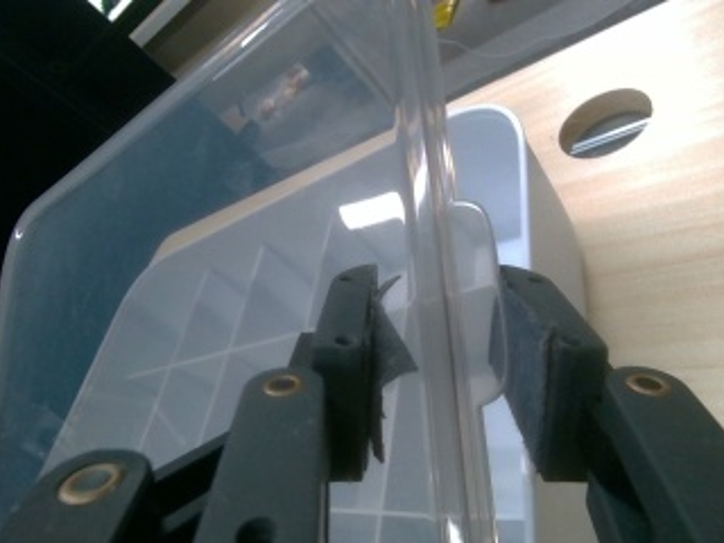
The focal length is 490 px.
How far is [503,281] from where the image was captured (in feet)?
0.299

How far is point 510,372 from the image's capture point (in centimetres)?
8.6

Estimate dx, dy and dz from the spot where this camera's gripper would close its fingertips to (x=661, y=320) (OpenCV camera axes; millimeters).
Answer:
(105, 13, 78)

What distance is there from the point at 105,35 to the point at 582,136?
5.107ft

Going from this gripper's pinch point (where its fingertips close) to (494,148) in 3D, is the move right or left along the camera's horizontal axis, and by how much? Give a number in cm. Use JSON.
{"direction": "right", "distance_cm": 4.2}

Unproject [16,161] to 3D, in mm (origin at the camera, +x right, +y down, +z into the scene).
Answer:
(-840, -268, 1244)

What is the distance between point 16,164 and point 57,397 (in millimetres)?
1206

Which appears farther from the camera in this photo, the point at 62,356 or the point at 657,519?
the point at 62,356

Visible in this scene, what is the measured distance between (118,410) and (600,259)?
0.270 meters

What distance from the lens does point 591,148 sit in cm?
26.4

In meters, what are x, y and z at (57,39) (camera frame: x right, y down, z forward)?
(-0.849, -0.650, 1.419)

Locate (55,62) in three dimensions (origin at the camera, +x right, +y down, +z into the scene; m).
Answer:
(-0.860, -0.590, 1.428)

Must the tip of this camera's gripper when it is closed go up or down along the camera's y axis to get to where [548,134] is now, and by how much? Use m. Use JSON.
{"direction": "up", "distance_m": 0.085}

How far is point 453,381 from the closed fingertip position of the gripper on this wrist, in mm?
30

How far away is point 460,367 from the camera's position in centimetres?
8.6

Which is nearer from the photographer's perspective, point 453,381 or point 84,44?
point 453,381

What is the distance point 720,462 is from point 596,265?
18.2 centimetres

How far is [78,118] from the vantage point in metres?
1.354

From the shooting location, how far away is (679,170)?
21.4cm

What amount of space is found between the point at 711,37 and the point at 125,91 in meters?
1.503

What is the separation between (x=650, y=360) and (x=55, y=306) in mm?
305

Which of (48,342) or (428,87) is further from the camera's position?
(48,342)

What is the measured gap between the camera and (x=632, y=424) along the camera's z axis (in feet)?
0.196

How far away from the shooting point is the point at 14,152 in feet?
4.083

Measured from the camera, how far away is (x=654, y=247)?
0.673ft

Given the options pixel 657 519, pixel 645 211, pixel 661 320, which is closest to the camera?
pixel 657 519

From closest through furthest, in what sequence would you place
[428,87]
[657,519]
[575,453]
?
[657,519], [575,453], [428,87]
